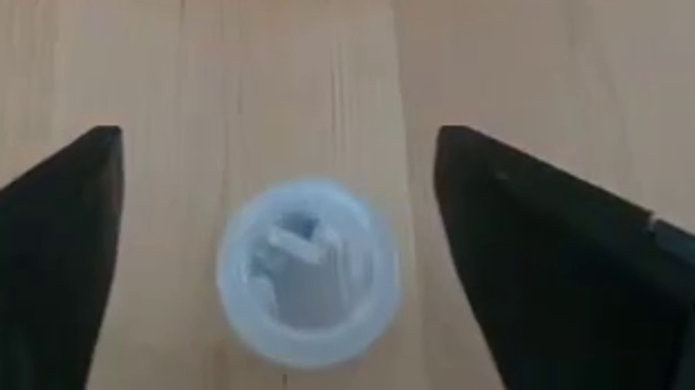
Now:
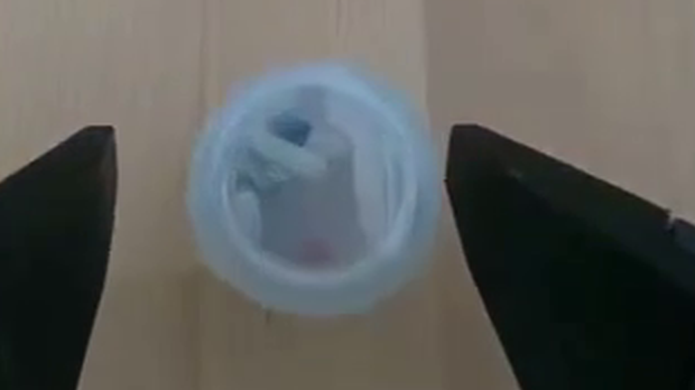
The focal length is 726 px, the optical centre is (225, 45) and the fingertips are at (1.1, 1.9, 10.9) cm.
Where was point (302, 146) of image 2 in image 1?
[305, 238]
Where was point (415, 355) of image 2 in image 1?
out of view
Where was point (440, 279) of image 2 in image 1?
[410, 330]
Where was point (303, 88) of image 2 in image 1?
[304, 197]
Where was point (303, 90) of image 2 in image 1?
[304, 198]
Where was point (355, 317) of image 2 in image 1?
[349, 365]
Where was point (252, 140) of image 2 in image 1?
[264, 235]
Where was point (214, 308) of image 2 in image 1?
[240, 375]
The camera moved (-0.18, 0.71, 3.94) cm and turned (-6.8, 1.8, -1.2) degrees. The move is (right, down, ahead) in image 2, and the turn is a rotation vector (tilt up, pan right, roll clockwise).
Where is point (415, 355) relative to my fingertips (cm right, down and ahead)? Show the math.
In image 1: out of view, so can't triangulate
Depth: about 14.2 cm
Right of the camera = (x - centre x) * depth / focal length = (415 - 225) * 14.2 / 726 = 3.7 cm
Down from the camera = (y - centre y) * depth / focal length = (355 - 45) * 14.2 / 726 = 6.1 cm
From the fingertips = (right, down, depth) - fingertips = (3.7, 6.1, 14.2) - (1.1, 1.9, 10.9) = (2.6, 4.2, 3.3) cm
Would closing now pinch that exact spot? no
